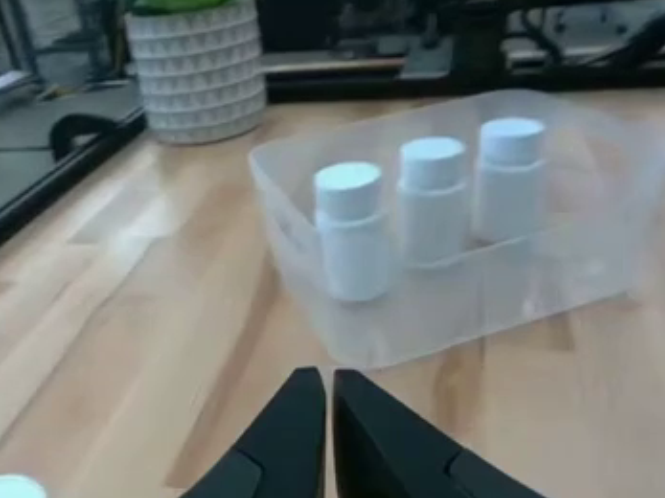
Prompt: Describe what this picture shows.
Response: A dark gripper points toward a translucent plastic bin of white bottles on a wooden table, with a textured planter behind it.

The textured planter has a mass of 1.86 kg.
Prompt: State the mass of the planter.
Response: 1.86 kg

Prompt: Pick the nearer of point <232, 351> and point <639, 468>. Tell me briefly.
Response: Point <639, 468> is in front.

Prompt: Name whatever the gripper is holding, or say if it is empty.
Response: Nothing, it is empty

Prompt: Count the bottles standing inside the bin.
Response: Three

Prompt: What's the camera depth reading for the basket located at <457, 225>? Tell me briefly.
Response: Its depth is about 36.7 centimetres.

Prompt: Is point <257, 297> set back farther from the camera than point <506, 267>?
Response: yes

